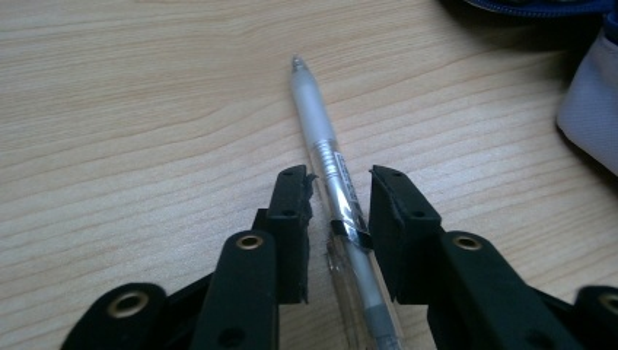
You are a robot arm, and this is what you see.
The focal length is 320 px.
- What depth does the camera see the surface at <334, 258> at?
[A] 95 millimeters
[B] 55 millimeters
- A
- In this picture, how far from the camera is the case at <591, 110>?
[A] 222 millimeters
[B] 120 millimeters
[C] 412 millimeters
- B
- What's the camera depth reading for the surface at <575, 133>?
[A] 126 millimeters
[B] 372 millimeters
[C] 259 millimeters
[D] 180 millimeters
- A
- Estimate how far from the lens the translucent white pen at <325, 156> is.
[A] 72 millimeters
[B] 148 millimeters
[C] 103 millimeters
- C
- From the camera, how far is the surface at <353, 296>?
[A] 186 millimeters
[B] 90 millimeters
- B
